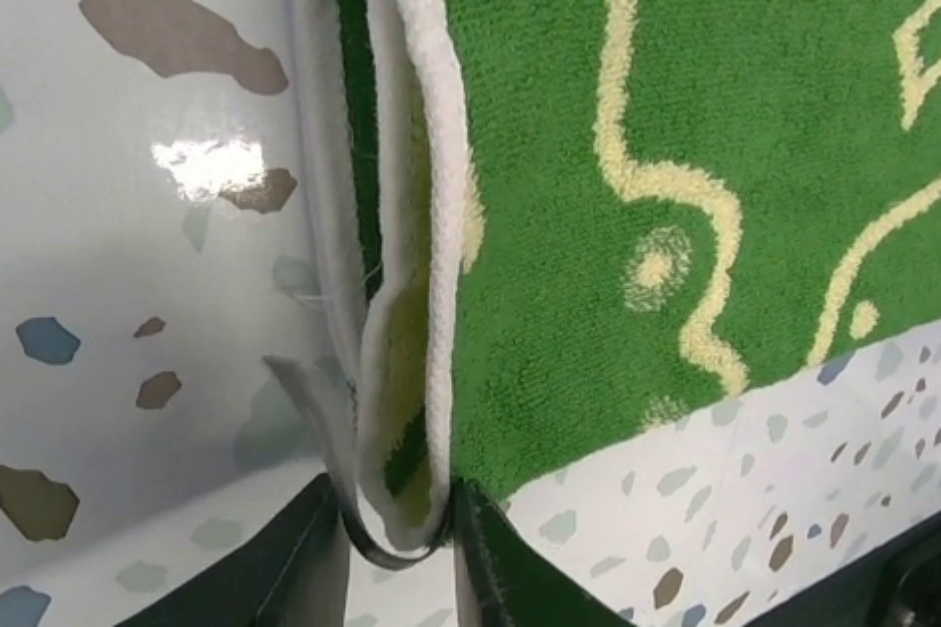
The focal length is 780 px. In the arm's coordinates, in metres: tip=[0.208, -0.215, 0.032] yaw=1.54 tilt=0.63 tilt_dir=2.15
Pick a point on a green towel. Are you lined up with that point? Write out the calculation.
Green towel: pixel (746, 116)
Going straight down, the gripper lands at: (361, 448)
Error right in the image ~ 0.084 m
Error up in the image ~ 0.061 m
Image right, in the arm's axes = (cos(yaw), sin(yaw)) = (cos(1.54), sin(1.54)) = (0.031, 1.000)
Image up, in the arm's axes = (-sin(yaw), cos(yaw)) = (-1.000, 0.031)
Move = error right * image right + error up * image up = 0.084 * (0.031, 1.000) + 0.061 * (-1.000, 0.031) = (-0.058, 0.086) m
New position = tip + move = (0.208, -0.215) + (-0.058, 0.086) = (0.150, -0.129) m
Distance to move = sqrt((-0.058)**2 + 0.086**2) = 0.104 m
Lined up (within 0.02 m)? 0.104 >= 0.02, so no
